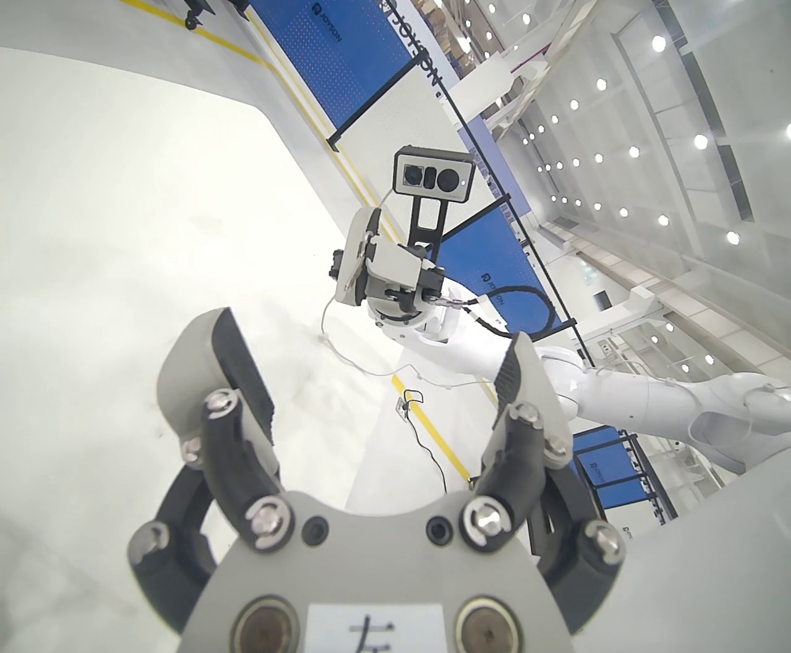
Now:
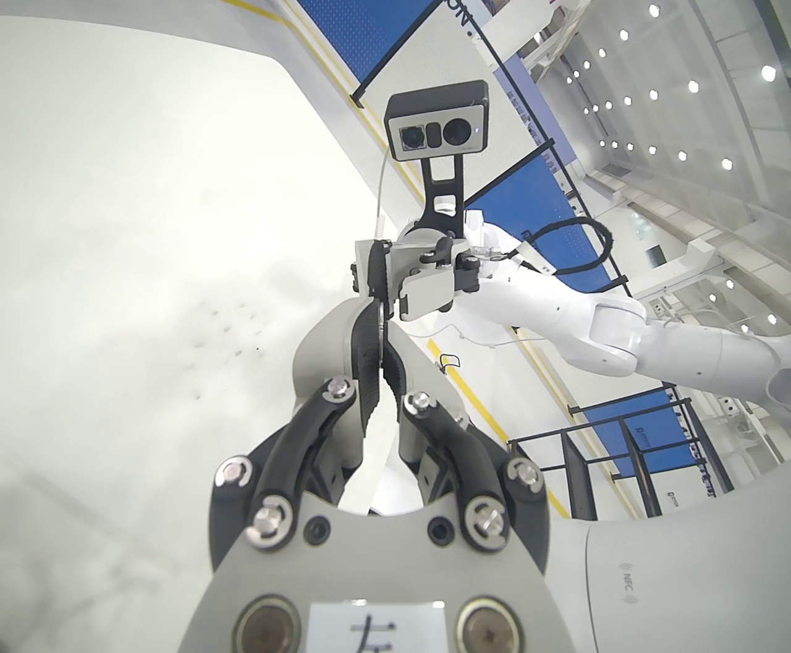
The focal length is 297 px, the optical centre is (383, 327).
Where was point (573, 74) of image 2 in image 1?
[529, 136]
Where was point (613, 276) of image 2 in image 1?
[563, 318]
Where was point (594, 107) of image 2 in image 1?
[547, 167]
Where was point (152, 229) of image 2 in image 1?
[124, 265]
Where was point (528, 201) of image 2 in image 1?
[487, 247]
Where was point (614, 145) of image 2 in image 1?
[564, 200]
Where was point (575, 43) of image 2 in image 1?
[532, 109]
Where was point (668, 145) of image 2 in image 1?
[612, 202]
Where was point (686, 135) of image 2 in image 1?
[627, 194]
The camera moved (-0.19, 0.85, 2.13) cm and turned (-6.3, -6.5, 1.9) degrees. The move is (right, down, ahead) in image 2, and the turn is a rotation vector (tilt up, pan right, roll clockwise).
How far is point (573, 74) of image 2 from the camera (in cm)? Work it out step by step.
Match in image 1: (529, 136)
Lens distortion: too large to triangulate
Estimated depth: about 486.2 cm
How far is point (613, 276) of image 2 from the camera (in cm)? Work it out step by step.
Match in image 1: (563, 318)
Lens distortion: small
With the camera's turn undone = (563, 318) rotated by (6.3, 6.5, -1.9) degrees = (614, 276)
Parallax in x = 614 - 613 = 1 px, too small to triangulate
Estimated depth: about 255.1 cm
